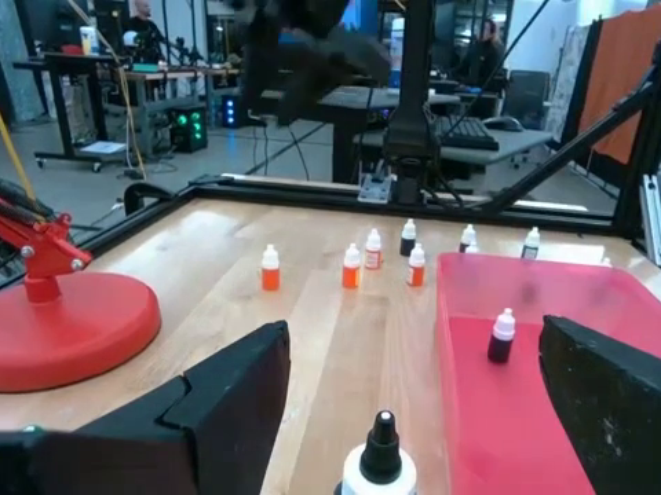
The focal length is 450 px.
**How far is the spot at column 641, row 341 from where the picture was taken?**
That's 0.37 metres.

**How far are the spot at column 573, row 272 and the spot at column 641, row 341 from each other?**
Approximately 0.09 metres.

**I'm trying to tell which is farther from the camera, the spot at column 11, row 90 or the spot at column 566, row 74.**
My answer is the spot at column 11, row 90.

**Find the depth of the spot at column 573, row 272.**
It's 0.42 metres away.

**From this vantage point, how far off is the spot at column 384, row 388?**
Its depth is about 0.36 metres.

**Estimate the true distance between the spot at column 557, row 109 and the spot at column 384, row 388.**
4.55 metres

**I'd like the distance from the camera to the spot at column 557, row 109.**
The camera is 4.11 metres from the spot at column 557, row 109.

